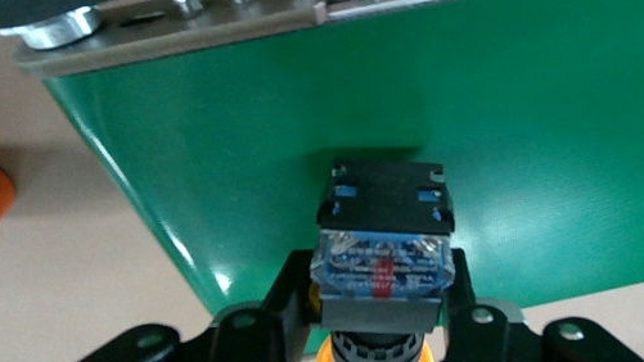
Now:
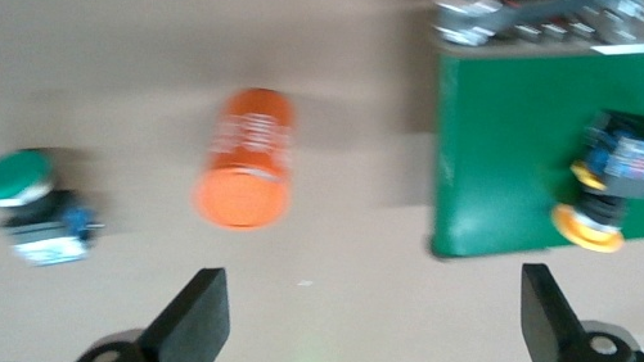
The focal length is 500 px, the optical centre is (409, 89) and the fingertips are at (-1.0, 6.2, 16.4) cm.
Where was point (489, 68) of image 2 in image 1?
[121, 84]
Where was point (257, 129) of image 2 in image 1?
out of view
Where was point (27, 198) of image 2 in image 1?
out of view
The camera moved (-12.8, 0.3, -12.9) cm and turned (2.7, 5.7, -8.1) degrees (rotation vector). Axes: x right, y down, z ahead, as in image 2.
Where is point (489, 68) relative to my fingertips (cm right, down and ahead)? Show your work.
Match in image 1: (121, 84)
Lens distortion: small
Corrected for the turn = (121, 84) rotated by (-2.7, -5.7, 8.1) degrees = (53, 61)
Parallax in x = 53 - 489 = -436 px
Pixels from centre = 53 - 409 = -356 px
Depth = (focal length * move right - pixels from centre * move ahead) / parallax = (500 * (-12.8) - (-356) * (-12.9)) / (-436) = (-6400 - 4592.4) / (-436) = -10992.4 / (-436) = 25.2 cm
Right of the camera = (x - centre x) * depth / focal length = (489 - 409) * 25.2 / 500 = 4.0 cm
Down from the camera = (y - centre y) * depth / focal length = (68 - 89) * 25.2 / 500 = -1.1 cm
Offset = (right, down, depth) - fingertips = (4.0, -1.1, 25.2) - (-1.0, 6.2, 16.4) = (5.0, -7.3, 8.8) cm
Is that point where the fingertips would close? no
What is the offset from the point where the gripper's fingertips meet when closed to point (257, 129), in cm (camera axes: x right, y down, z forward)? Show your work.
Match in image 1: out of view, so can't triangulate
Depth ≈ 28.5 cm
Right of the camera = (x - centre x) * depth / focal length = (257 - 409) * 28.5 / 500 = -8.7 cm
Down from the camera = (y - centre y) * depth / focal length = (129 - 89) * 28.5 / 500 = 2.3 cm
Offset = (right, down, depth) - fingertips = (-8.7, 2.3, 28.5) - (-1.0, 6.2, 16.4) = (-7.7, -3.9, 12.1) cm
Is that point where the fingertips would close? no
